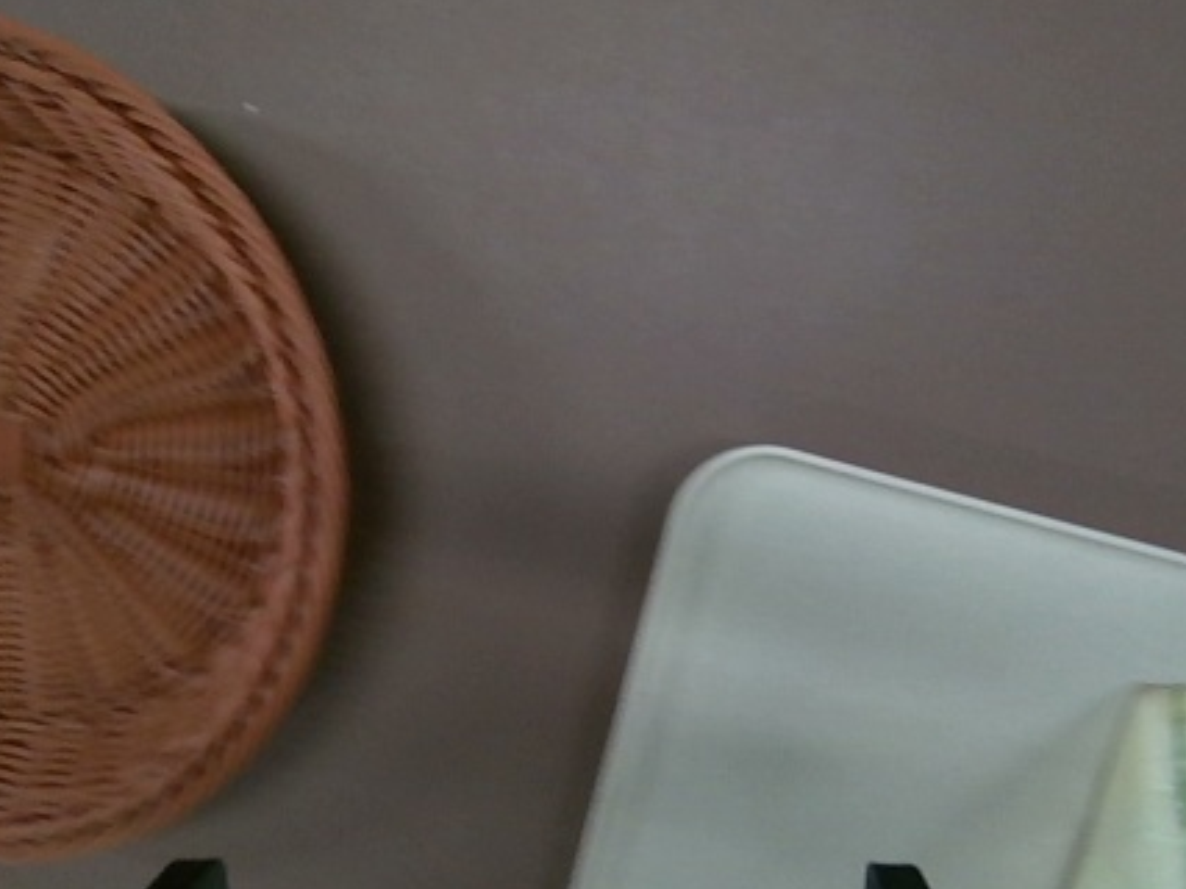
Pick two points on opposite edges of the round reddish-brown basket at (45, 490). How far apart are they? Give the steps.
True size ≈ 27.9 cm
Opposite edges: (43, 34), (43, 857)
Size in the image = 857 − 34 = 823 px
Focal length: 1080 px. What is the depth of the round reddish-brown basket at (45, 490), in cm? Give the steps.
Distance from the camera = focal length × true size ÷ size in the image = 1080 × 27.9 ÷ 823 = 36.6 cm
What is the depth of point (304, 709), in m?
0.42
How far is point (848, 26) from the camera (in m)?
0.36
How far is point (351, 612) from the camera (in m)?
0.41
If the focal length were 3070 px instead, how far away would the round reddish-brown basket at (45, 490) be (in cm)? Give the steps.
Distance from the camera = focal length × true size ÷ size in the image = 3070 × 27.9 ÷ 823 = 104.1 cm
